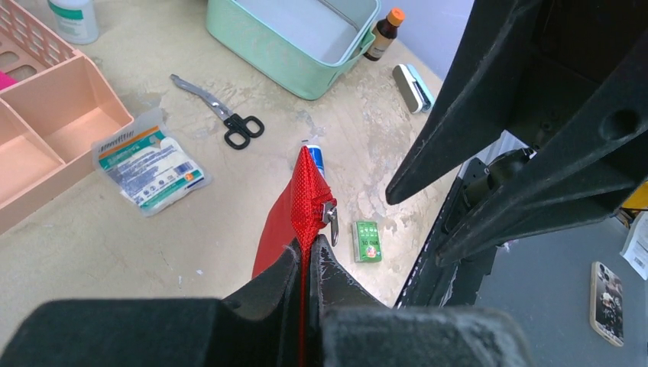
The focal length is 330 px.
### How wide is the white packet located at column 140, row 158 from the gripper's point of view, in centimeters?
about 8.6 centimeters

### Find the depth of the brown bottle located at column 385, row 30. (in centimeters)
about 59.7 centimeters

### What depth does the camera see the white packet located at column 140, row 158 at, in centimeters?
about 38.8 centimeters

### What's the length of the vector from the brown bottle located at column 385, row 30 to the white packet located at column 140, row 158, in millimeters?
about 462 millimeters

